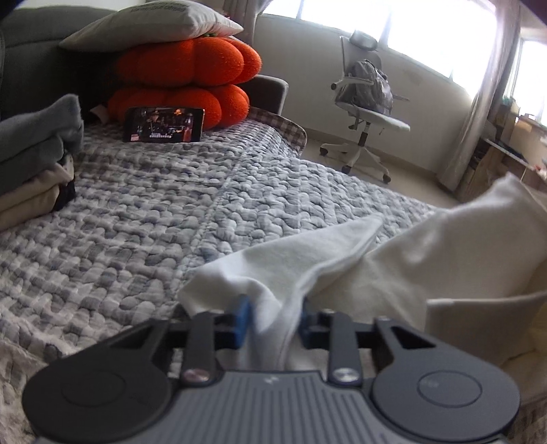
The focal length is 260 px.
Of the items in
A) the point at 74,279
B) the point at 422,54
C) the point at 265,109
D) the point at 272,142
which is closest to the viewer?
the point at 74,279

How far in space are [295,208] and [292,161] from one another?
151 mm

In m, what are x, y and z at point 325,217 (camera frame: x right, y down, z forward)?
(0.064, -0.027, 0.293)

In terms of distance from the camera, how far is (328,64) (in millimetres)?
1782

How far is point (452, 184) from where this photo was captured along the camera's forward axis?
6.527 feet

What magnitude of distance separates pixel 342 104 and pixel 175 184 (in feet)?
5.325

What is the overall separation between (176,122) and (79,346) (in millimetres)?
439

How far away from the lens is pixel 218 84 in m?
0.499

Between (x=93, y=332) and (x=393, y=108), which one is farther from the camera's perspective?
(x=393, y=108)

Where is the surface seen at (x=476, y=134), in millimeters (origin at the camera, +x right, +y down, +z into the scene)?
(1918, -999, 1651)

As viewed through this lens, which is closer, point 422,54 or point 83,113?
point 83,113

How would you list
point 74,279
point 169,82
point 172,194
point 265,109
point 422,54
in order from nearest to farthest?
point 74,279, point 172,194, point 169,82, point 265,109, point 422,54

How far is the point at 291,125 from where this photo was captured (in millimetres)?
745

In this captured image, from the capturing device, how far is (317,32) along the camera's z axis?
1616 millimetres

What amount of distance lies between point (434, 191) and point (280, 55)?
5.986 ft

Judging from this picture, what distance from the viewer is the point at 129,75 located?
0.427m

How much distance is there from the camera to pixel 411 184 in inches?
74.01

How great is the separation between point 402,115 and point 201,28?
7.264 ft

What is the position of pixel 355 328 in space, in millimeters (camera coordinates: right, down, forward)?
(31, 32, 86)

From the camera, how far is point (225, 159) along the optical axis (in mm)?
406

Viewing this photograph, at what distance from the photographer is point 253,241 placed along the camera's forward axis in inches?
9.14

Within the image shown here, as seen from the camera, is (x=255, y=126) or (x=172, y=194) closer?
(x=172, y=194)

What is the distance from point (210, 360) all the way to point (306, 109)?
7.700ft
